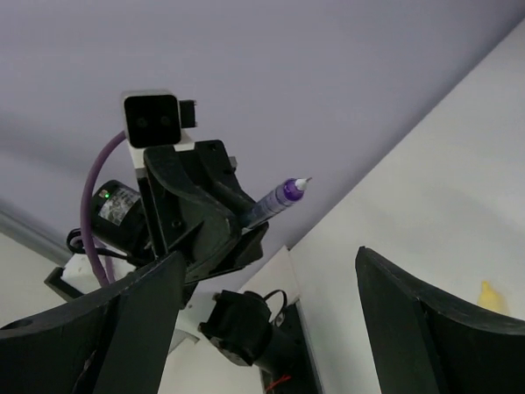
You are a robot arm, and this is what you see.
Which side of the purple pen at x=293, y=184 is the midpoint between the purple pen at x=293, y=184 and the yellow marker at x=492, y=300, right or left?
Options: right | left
right
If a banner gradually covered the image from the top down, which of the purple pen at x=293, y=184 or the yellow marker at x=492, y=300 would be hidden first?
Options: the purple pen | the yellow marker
the purple pen
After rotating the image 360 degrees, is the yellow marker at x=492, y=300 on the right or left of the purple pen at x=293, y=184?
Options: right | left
right
